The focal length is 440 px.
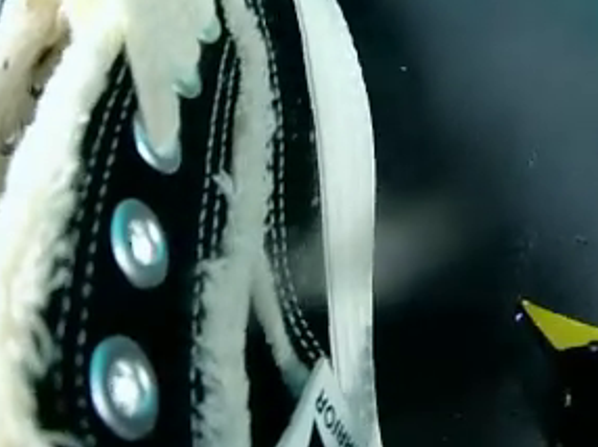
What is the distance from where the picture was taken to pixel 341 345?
86mm

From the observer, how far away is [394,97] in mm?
129

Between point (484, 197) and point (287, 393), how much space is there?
8.0 cm

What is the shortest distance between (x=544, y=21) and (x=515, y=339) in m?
0.10

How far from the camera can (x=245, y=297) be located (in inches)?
2.67

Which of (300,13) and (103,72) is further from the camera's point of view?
(300,13)

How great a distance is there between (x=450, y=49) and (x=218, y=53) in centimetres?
8.2

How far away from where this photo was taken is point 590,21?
11.1cm

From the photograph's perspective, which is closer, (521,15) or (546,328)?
(546,328)

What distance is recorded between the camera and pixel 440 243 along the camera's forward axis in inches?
4.63

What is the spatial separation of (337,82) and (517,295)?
2.92 inches

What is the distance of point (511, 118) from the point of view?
0.12 metres

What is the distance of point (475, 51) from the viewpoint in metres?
0.12

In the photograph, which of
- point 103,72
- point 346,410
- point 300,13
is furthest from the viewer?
point 300,13

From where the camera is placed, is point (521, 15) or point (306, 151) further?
point (521, 15)

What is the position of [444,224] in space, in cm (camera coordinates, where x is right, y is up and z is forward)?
(4.0, -0.1, 11.8)

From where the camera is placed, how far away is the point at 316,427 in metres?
0.07

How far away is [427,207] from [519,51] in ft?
0.20

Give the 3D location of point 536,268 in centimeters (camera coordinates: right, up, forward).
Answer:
(6.3, -1.4, 10.7)

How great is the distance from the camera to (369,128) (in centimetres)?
11.7

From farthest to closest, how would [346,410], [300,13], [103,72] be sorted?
1. [300,13]
2. [346,410]
3. [103,72]

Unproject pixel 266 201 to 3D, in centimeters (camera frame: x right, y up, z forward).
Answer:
(-0.6, 0.4, 7.8)

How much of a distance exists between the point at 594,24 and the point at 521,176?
63 millimetres
